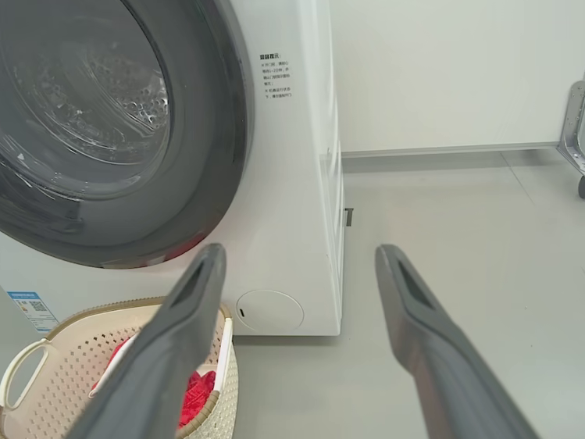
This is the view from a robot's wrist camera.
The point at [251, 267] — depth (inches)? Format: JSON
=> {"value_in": 21.9}
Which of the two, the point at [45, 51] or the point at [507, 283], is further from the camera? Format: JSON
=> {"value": "point at [507, 283]"}
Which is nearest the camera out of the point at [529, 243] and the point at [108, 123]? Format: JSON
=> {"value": "point at [108, 123]"}
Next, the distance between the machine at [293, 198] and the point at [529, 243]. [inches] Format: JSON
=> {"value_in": 23.3}
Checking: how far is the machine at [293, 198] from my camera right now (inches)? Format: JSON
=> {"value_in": 19.2}
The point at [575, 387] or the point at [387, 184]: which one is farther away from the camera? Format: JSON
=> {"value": "point at [387, 184]"}
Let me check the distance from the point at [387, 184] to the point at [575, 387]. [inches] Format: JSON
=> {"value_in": 27.0}
